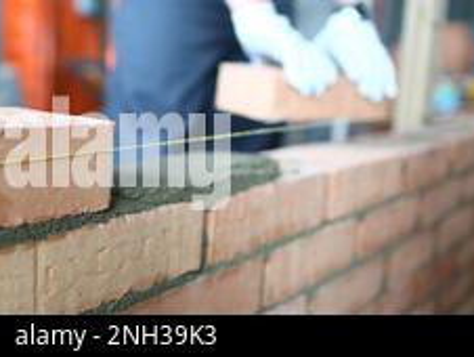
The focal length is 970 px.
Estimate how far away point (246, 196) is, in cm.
138.6
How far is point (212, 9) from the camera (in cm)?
155.2
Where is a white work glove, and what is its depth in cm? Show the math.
Position in the image: (359, 53)
Endpoints: (332, 15), (391, 97)
Apparent span = sqrt((391 - 332)^2 + (97 - 15)^2) = 101 px
Actual span: about 17.0 cm
Distance from the camera = focal length * actual span / apparent span = 970 * 17.0 / 101 = 163.3 cm
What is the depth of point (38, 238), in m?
1.095
